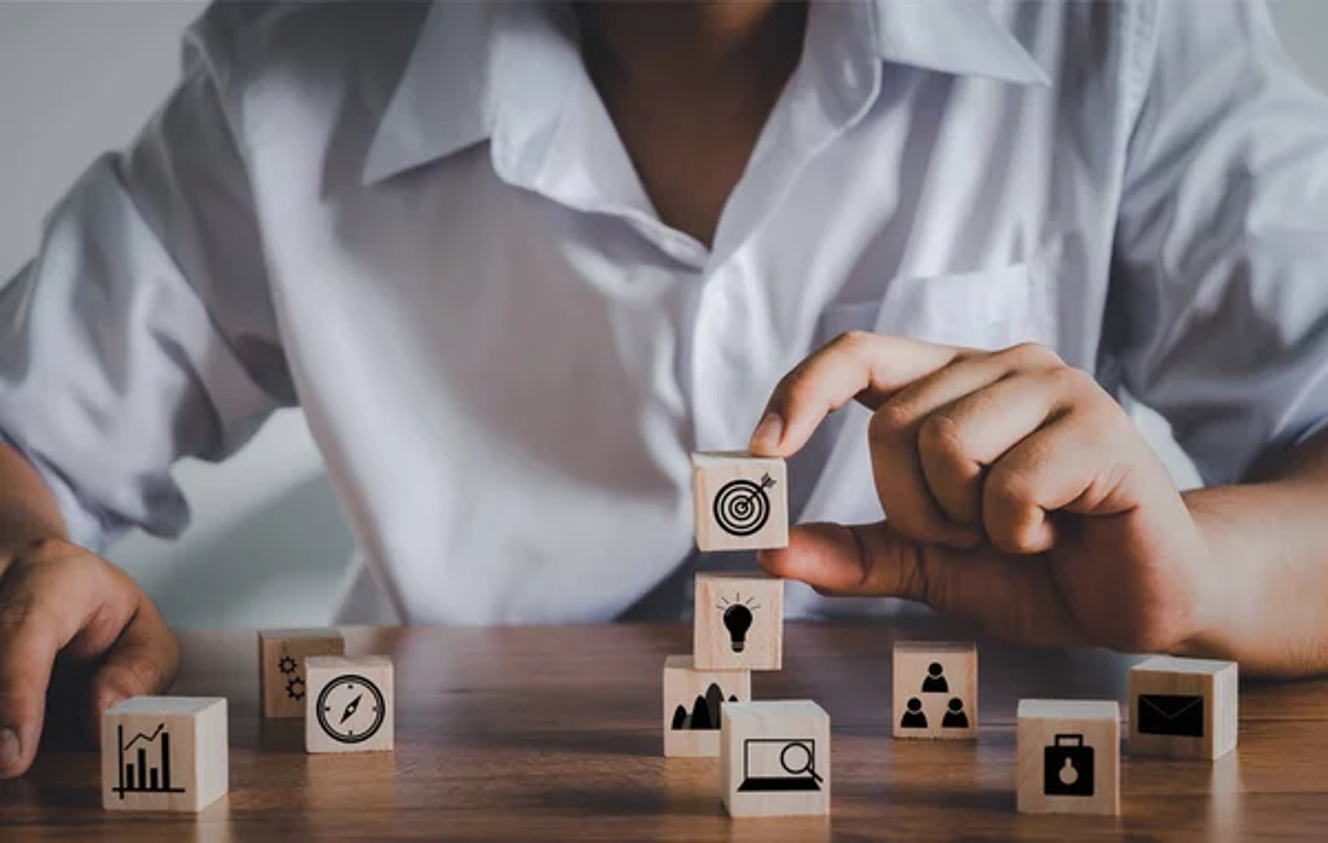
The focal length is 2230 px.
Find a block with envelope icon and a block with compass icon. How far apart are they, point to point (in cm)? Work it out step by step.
Block with envelope icon: at (1183, 706), depth ~ 72.2 cm
Block with compass icon: at (348, 704), depth ~ 73.8 cm
Offset across the image ~ 27.2 cm
Depth offset = 73.8 - 72.2 = 1.6 cm
Distance = sqrt(offset across the image**2 + depth offset**2) = sqrt(27.2**2 + 1.6**2) = 27.2 cm
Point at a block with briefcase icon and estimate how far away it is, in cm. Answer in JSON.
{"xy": [1067, 757], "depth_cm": 66.2}
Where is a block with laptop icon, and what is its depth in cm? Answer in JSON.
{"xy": [775, 760], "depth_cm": 66.3}
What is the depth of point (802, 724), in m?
0.678
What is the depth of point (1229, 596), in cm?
83.2
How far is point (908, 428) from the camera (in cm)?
79.9
